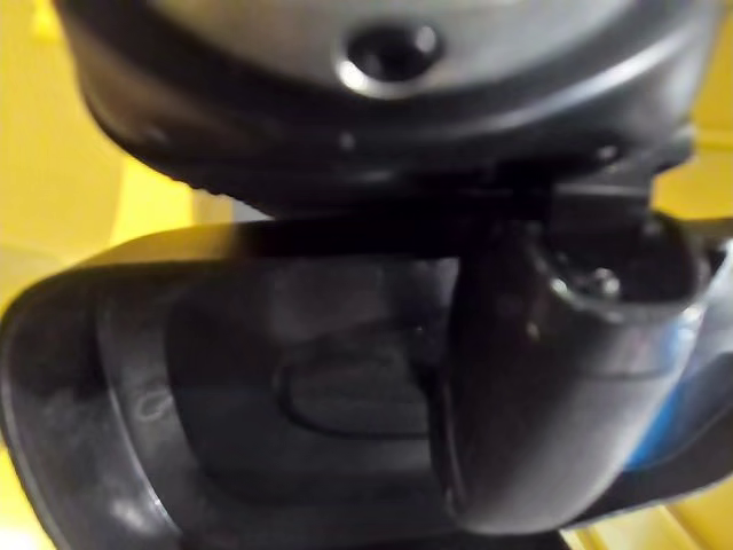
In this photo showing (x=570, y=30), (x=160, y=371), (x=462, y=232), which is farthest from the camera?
(x=160, y=371)

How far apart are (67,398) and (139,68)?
0.333ft

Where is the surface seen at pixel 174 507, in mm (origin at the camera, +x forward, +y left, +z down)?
(127, 77, 80)

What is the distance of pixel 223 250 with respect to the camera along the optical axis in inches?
3.62

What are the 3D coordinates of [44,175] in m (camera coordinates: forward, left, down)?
(0.142, 0.143, -0.050)

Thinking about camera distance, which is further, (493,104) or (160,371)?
(160,371)

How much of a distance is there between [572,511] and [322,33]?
0.102 meters

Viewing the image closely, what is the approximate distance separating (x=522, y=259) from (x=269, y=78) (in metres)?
0.043

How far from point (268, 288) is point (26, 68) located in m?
0.144

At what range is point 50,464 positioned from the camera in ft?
0.319

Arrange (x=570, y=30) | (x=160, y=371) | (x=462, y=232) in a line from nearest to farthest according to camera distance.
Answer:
(x=570, y=30)
(x=462, y=232)
(x=160, y=371)

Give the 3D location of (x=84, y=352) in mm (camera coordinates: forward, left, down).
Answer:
(101, 88, 18)

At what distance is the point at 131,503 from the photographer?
11.8 cm

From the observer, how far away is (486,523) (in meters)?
0.086

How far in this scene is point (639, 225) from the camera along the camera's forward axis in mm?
51

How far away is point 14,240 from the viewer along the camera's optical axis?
5.24 inches

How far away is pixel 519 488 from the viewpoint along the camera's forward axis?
0.074 meters

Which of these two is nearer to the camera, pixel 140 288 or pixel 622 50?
pixel 622 50

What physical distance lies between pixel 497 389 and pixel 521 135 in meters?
0.043

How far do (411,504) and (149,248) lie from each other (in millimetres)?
130

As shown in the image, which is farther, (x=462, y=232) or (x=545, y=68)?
(x=462, y=232)

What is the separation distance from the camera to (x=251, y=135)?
1.95 inches

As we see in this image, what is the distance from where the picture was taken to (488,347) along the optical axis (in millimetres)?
64
